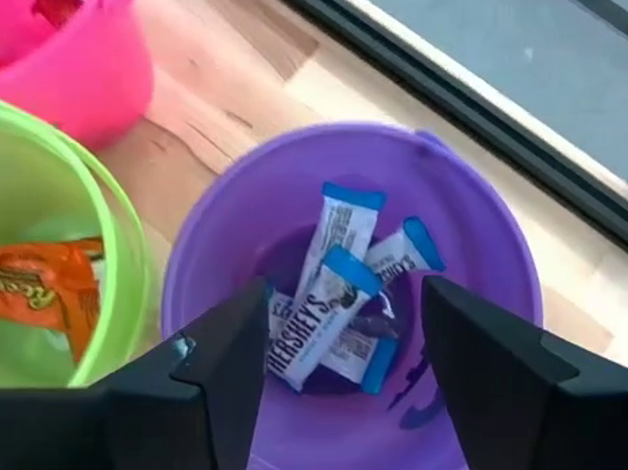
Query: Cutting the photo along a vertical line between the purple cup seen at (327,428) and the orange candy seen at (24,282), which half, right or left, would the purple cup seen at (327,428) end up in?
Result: Right
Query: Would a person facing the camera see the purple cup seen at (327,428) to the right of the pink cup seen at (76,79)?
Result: No
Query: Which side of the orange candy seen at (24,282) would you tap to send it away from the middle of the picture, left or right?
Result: Right
